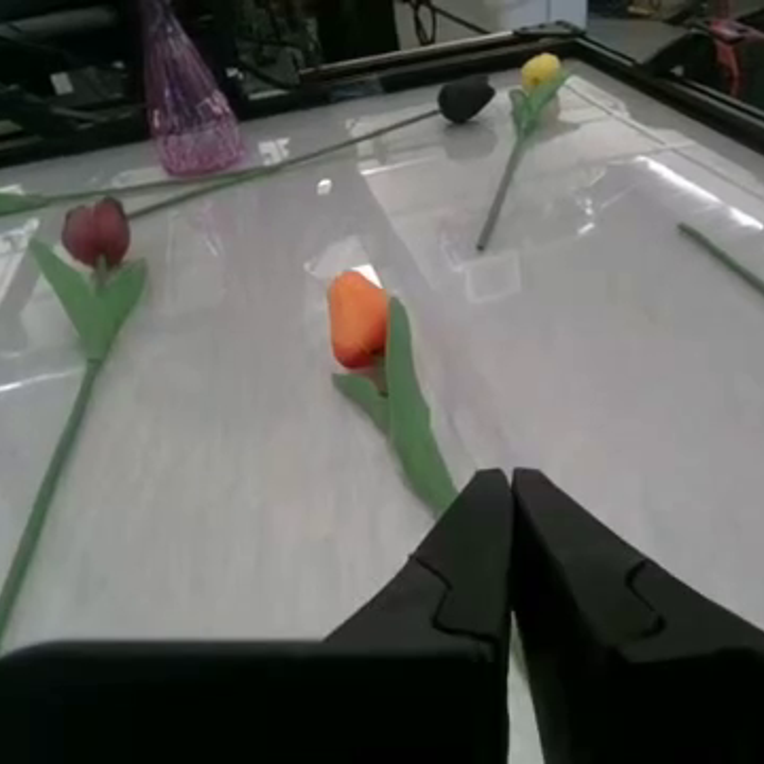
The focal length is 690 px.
You're trying to reach the green stem located at (24, 552). Move left or right? Reply in plain English.

The green stem located at (24, 552)? left.

How far should the fingers shift up or down, in the wrist frame, to be in line with the green stem located at (24, 552), in inches? Reply in plain English.

You need 3.6 inches down.

The dark red tulip located at (94, 236) within 10 inches of the fingers' ends? True or false?

false

Forward gap along the gripper's pointing direction between gripper tips and the green stem located at (24, 552), in inches? Reply in plain English.

Around 4.6 inches to go.

